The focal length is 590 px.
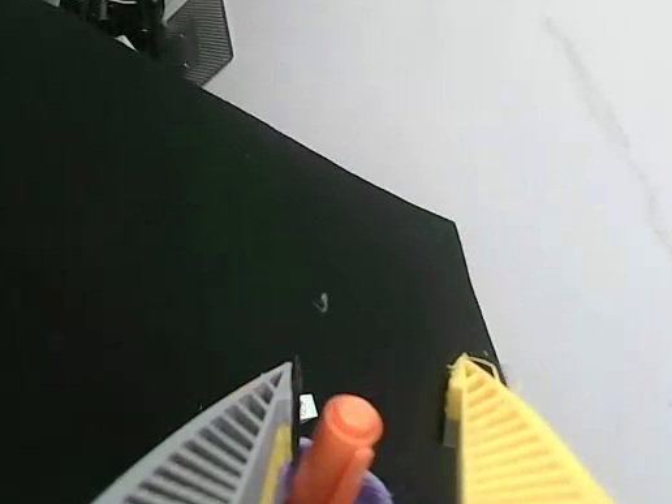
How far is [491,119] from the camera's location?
78.0 cm

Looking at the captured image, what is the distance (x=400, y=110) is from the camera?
0.875m

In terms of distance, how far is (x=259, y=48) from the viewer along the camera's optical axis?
1113 mm

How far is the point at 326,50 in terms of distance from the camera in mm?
1002

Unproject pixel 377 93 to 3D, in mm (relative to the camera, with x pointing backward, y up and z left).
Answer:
(-910, 245, -63)

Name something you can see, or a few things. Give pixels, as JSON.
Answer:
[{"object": "orange pen", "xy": [332, 462]}]

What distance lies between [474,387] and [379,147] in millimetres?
784

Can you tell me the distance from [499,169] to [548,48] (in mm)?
166

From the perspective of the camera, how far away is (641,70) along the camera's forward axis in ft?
2.221

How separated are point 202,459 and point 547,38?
0.787 m

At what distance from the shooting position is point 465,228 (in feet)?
2.517

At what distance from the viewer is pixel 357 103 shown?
0.930m

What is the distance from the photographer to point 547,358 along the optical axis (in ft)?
2.189

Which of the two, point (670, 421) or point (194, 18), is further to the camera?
point (194, 18)

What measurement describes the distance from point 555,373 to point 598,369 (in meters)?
0.045

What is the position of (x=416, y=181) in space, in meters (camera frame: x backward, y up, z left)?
(-0.830, 0.099, -0.113)

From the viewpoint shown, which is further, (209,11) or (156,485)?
(209,11)

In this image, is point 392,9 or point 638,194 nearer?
point 638,194
